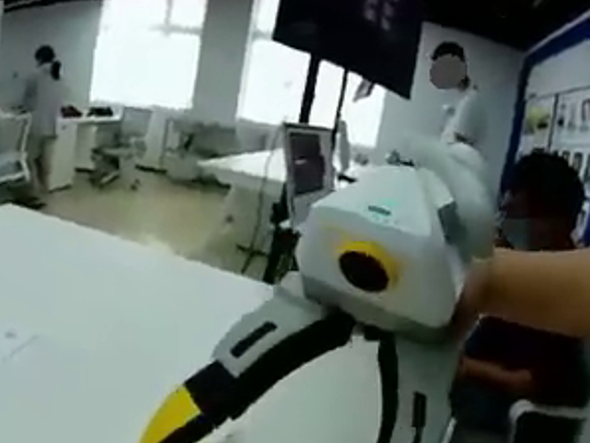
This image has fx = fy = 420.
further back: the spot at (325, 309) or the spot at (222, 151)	spot at (222, 151)
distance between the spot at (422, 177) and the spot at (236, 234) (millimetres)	3413
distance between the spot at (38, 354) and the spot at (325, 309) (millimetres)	497
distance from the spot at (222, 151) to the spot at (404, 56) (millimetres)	4088
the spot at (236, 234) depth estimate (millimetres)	3548
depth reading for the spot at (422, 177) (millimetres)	183
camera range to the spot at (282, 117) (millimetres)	4971
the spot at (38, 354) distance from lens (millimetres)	495
